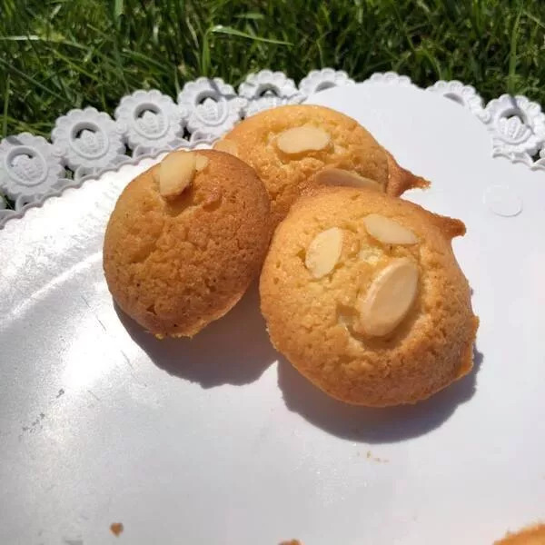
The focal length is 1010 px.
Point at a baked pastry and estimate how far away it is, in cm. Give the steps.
Pixel: (369, 296)
Endpoints: (292, 207), (443, 387)
Size in the image = √((443 − 292)² + (387 − 207)²) = 235 px
True size ≈ 6.1 cm
Depth = focal length × true size / size in the image = 1010 × 6.1 / 235 = 26.2 cm
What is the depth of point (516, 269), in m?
0.299
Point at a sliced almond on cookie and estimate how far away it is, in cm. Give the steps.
Pixel: (388, 298)
Endpoints: (366, 333), (411, 261)
Size in the image = √((411 − 366)² + (333 − 261)²) = 85 px
True size ≈ 2.2 cm
Depth = focal length × true size / size in the image = 1010 × 2.2 / 85 = 26.1 cm
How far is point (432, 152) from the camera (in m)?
0.324
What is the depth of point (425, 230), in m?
0.271
